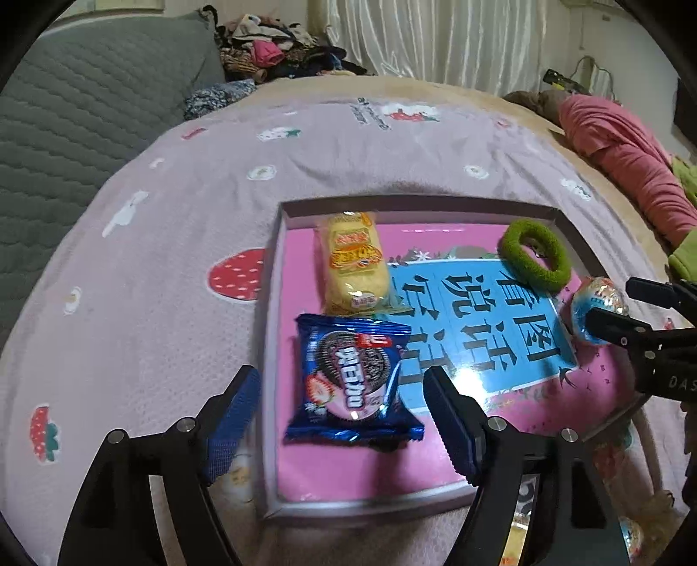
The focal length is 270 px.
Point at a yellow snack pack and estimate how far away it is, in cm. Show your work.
Pixel: (356, 285)
Edges: (325, 264), (384, 262)
Size in pixels = √((384 - 325)² + (264 - 262)²) = 59 px
Physical size ≈ 3.9 cm
Depth = focal length · physical size / size in pixels = 270 · 3.9 / 59 = 17.8 cm
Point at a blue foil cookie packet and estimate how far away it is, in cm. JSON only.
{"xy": [349, 358], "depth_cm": 14.0}
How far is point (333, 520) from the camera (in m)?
0.10
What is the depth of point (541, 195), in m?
0.27
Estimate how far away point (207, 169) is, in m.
0.31
